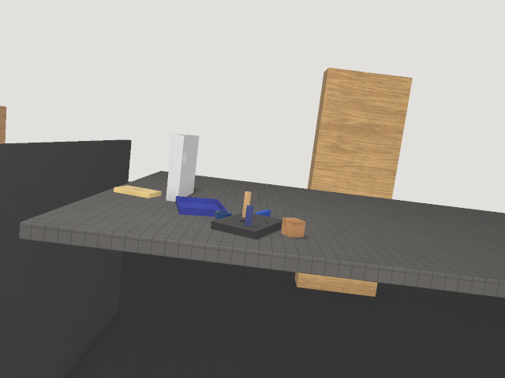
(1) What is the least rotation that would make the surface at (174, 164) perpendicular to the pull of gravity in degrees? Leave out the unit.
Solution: 90
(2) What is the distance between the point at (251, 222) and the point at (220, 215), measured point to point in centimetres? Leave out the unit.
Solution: 10.8
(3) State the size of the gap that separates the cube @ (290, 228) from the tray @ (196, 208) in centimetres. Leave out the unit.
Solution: 14.6
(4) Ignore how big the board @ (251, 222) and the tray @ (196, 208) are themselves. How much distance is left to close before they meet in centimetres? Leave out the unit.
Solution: 3.0
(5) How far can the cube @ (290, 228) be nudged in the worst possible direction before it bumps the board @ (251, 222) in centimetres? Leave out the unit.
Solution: 1.6
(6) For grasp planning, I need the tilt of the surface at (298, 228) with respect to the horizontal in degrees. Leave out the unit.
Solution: 90
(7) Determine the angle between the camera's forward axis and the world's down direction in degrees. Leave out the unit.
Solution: 82
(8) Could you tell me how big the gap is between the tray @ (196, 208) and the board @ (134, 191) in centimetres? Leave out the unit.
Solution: 7.1
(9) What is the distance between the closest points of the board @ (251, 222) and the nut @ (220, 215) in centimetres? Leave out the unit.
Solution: 0.8
